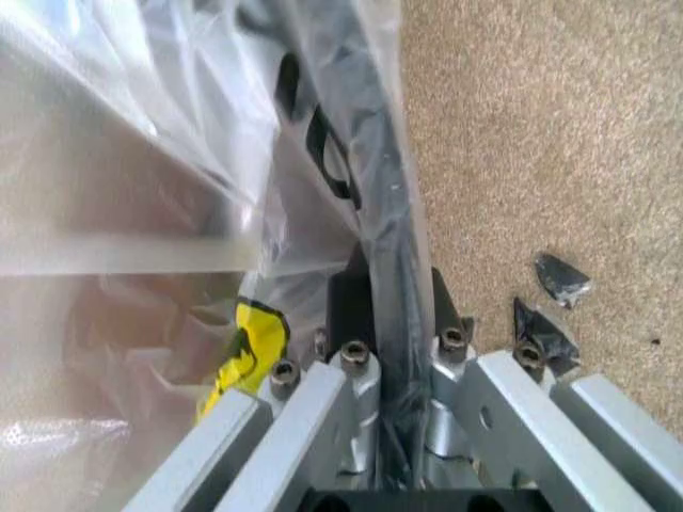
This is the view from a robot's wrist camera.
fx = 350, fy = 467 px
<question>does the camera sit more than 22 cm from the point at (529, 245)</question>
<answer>yes</answer>
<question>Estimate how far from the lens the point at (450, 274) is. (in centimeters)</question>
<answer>about 31.6 cm</answer>
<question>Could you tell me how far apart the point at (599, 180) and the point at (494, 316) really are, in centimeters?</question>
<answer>about 12.2 cm</answer>
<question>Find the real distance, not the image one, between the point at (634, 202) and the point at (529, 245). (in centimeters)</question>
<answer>about 8.6 cm</answer>
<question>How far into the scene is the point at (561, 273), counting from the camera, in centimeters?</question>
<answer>about 29.3 cm</answer>
